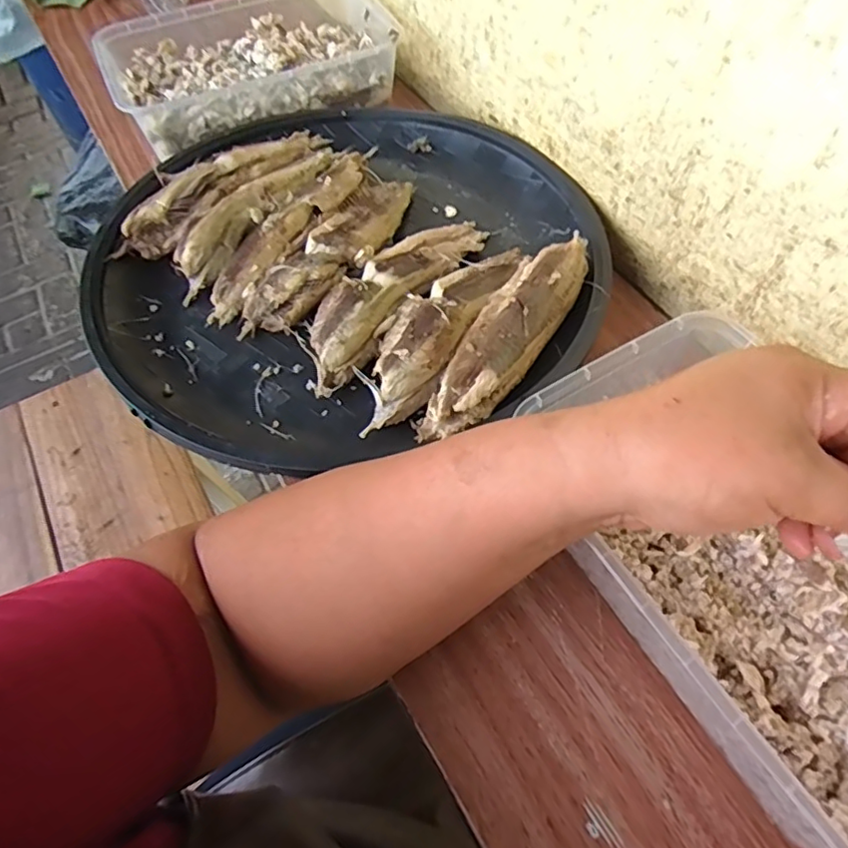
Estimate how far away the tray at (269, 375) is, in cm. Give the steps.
Edge pixels: (79, 284), (612, 284)
Real size ≈ 40.4 cm
Size in pixels = 612 - 79 = 533 px
Focal length ≈ 590 px
Distance = focal length × real size / size in pixels = 590 × 40.4 / 533 = 44.7 cm
